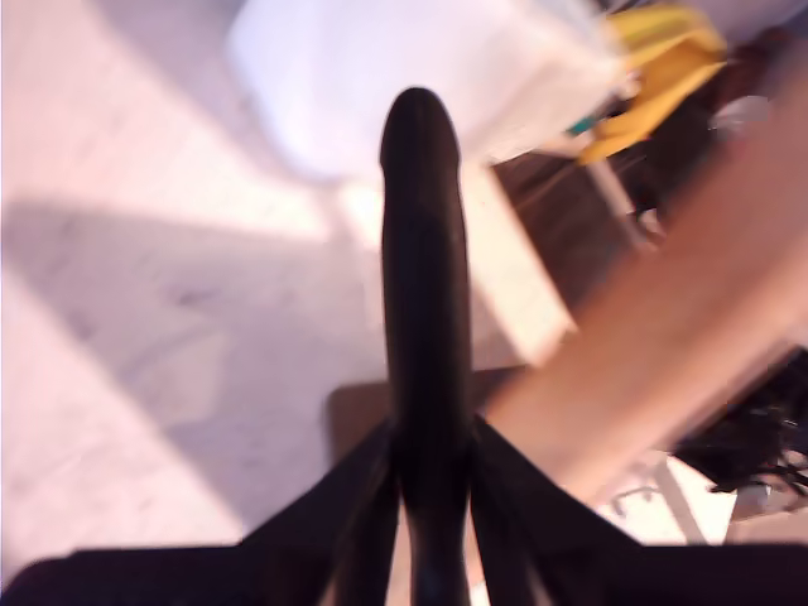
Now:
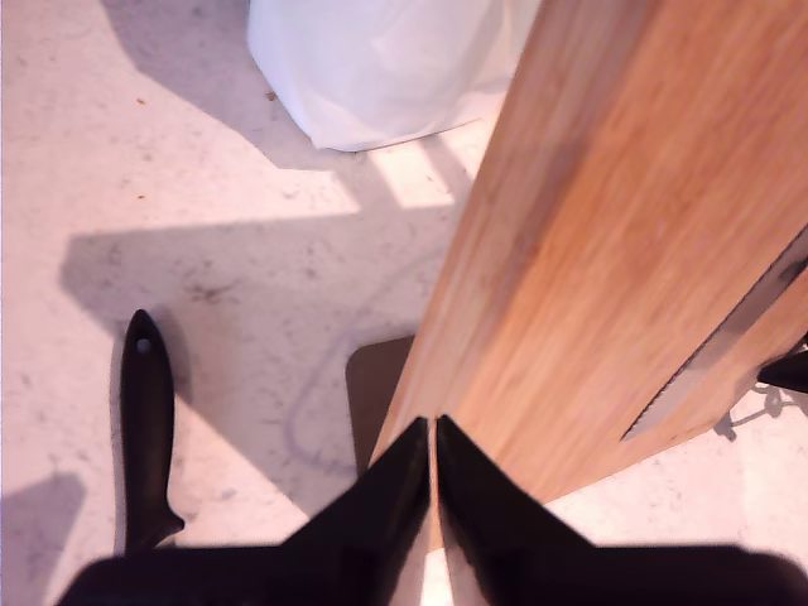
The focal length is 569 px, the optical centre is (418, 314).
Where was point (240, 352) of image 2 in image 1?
[218, 374]
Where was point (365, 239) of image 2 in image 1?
[339, 268]
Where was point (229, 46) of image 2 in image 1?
[204, 34]
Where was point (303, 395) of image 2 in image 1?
[285, 431]
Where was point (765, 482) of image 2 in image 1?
hidden
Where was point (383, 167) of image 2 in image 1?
[352, 199]
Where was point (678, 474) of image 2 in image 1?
hidden
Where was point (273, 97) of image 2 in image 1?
[249, 101]
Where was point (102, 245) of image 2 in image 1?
[57, 219]
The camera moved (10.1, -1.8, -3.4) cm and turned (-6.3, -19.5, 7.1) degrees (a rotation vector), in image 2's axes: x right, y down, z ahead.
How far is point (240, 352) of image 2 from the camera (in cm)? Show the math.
In image 1: (218, 374)
Lens distortion: small
With the camera's turn undone = (218, 374) rotated by (6.3, 19.5, -7.1) degrees = (424, 320)
Shift in x = 424 - 240 = 184 px
Pixels from centre = 424 - 418 = 6 px
Depth = (focal length * move right - pixels from centre * move ahead) / shift = (569 * 10.1 - 6 * (-3.4)) / 184 = (5746.9 - (-20.4)) / 184 = 5767.3 / 184 = 31.3 cm
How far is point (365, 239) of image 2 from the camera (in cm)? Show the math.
In image 1: (339, 268)
Lens distortion: small
With the camera's turn undone = (339, 268) rotated by (6.3, 19.5, -7.1) degrees = (525, 201)
Shift in x = 525 - 365 = 160 px
Pixels from centre = 525 - 418 = 107 px
Depth = (focal length * move right - pixels from centre * move ahead) / shift = (569 * 10.1 - 107 * (-3.4)) / 160 = (5746.9 - (-363.8)) / 160 = 6110.7 / 160 = 38.2 cm
